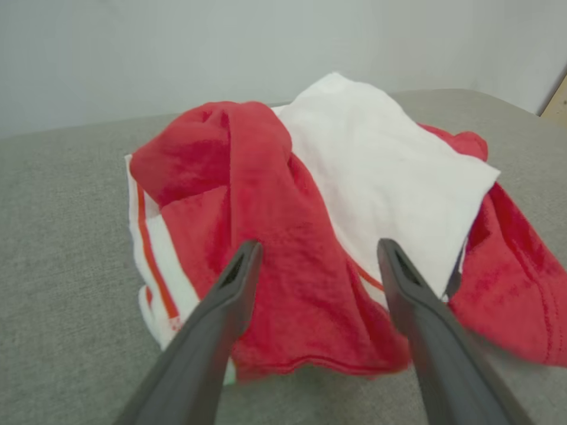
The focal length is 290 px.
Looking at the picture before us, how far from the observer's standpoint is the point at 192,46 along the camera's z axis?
43.6 cm

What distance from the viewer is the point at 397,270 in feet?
0.26

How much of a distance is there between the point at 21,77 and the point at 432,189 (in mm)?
500

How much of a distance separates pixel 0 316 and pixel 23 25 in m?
0.39

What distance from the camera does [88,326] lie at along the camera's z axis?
126 millimetres

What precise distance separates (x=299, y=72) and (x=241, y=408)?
0.54m

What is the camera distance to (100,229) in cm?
16.8

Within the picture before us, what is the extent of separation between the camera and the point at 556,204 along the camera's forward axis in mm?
205

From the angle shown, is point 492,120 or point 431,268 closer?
point 431,268

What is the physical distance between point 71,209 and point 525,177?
1.125ft

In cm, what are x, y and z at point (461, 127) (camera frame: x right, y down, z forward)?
(20.2, -9.7, 30.7)

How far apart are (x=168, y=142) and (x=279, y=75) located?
455 millimetres

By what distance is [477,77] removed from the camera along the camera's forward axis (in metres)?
0.76

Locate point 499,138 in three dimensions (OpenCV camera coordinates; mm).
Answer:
(238, -82, 292)

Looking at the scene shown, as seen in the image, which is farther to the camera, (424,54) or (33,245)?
(424,54)

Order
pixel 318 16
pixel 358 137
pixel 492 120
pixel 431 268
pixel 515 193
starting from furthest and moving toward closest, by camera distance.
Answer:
pixel 318 16
pixel 492 120
pixel 515 193
pixel 358 137
pixel 431 268

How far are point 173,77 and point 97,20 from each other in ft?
0.37

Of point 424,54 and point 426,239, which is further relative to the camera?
point 424,54

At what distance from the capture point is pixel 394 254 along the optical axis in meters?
0.08

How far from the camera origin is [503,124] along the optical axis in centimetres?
33.3

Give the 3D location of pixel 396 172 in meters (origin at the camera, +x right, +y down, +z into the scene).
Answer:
(0.049, -0.017, 0.120)

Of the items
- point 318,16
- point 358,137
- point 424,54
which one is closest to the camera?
point 358,137

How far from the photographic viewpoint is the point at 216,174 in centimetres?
12.4
